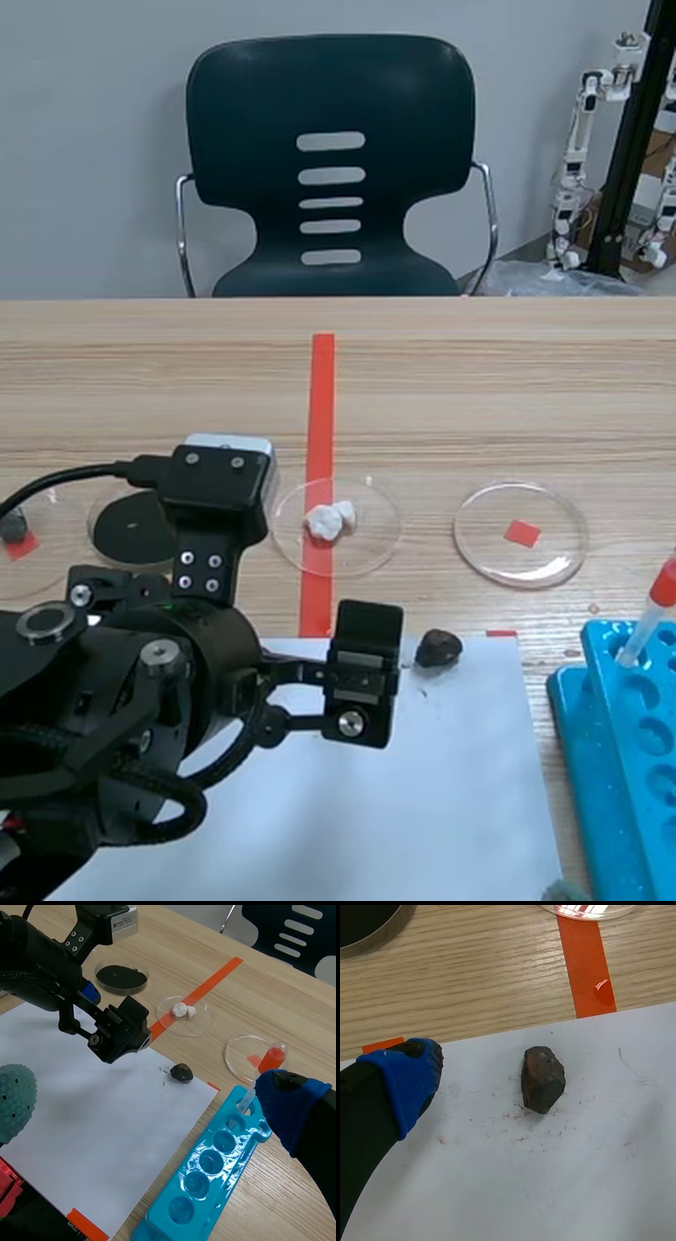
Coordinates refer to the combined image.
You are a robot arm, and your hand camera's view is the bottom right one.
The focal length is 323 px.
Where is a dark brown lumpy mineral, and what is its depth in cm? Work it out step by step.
Position in the image: (543, 1079)
Edges: (543, 1046), (543, 1113)
Size in the image = 1113 - 1046 = 67 px
Physical size ≈ 2.9 cm
Distance = focal length * physical size / size in the image = 323 * 2.9 / 67 = 14.0 cm
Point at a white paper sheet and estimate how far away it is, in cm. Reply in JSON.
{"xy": [598, 1183], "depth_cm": 14.8}
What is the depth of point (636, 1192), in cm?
14.8
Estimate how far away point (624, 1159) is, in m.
0.149
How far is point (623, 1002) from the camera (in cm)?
15.6
